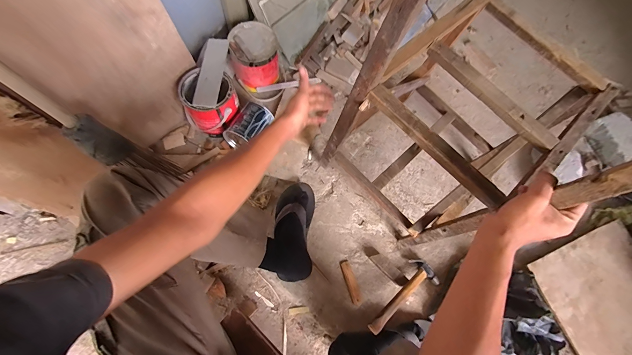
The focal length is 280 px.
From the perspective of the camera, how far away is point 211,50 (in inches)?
32.01

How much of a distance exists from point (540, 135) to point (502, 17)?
28.3 centimetres

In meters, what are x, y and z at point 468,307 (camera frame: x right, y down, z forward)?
(0.184, 0.157, 0.334)

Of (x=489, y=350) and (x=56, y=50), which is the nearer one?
(x=489, y=350)

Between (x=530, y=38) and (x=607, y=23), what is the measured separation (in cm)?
113.7

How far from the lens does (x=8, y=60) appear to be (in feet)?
1.735

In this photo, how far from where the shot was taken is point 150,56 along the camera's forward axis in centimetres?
71.6

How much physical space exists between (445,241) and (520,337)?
11.38 inches

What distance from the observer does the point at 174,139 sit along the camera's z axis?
2.881 ft

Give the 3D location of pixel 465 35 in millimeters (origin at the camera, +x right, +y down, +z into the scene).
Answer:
(609, -577, 1126)

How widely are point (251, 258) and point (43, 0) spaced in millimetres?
624

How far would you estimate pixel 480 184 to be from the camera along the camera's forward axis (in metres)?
0.443

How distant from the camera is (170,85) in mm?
800

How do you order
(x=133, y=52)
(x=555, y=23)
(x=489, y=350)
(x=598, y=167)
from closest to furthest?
1. (x=489, y=350)
2. (x=133, y=52)
3. (x=598, y=167)
4. (x=555, y=23)

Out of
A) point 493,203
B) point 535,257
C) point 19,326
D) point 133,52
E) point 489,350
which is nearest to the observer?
point 19,326

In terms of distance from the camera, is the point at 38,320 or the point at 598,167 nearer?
the point at 38,320

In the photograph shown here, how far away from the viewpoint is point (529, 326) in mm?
677

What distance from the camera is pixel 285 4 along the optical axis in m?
0.936

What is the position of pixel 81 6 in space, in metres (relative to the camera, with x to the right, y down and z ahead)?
(-0.469, -0.343, 0.554)

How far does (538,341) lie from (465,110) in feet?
2.389

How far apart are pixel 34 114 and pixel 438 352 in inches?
32.18

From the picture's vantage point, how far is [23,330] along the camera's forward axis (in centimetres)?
19.3
